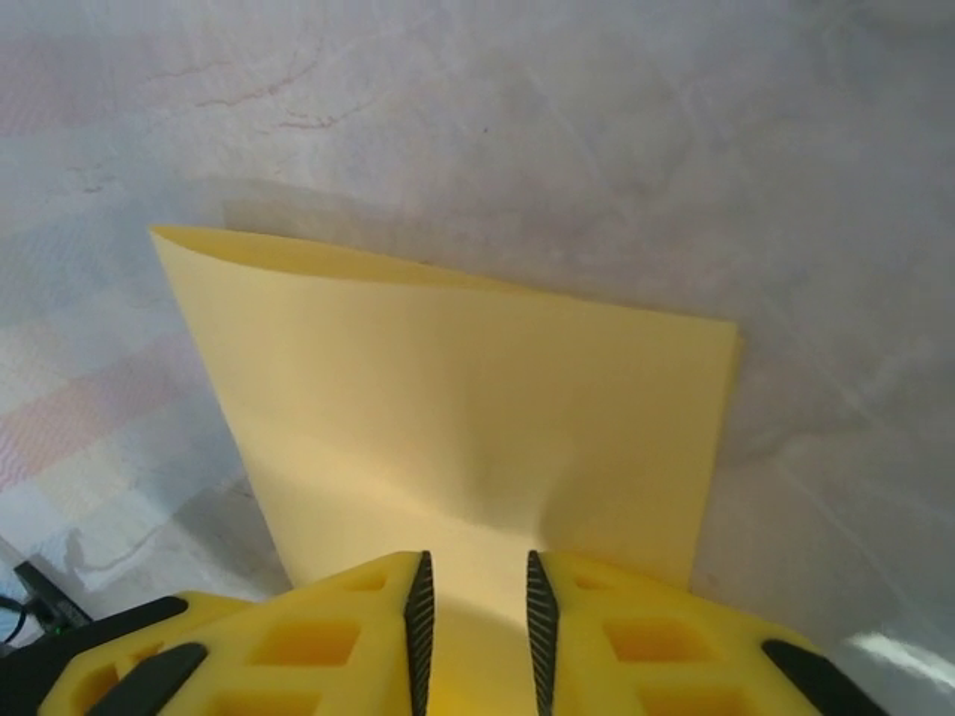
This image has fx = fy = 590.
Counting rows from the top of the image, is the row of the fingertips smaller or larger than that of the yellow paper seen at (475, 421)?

larger

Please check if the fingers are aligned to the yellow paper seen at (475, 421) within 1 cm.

no

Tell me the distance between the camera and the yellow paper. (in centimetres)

9

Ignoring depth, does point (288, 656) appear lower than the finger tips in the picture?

yes

